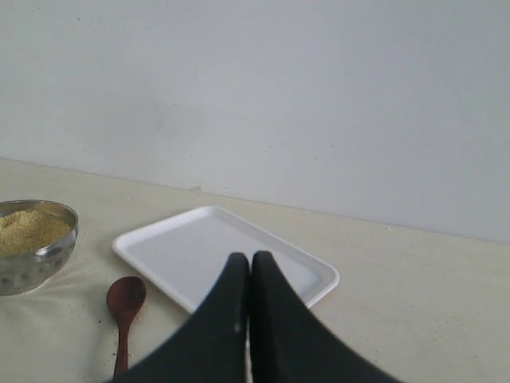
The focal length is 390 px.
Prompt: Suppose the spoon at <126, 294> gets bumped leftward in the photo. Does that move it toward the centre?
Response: no

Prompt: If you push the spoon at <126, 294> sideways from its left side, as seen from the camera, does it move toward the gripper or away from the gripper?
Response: toward the gripper

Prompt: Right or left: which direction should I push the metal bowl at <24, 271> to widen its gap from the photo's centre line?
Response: left

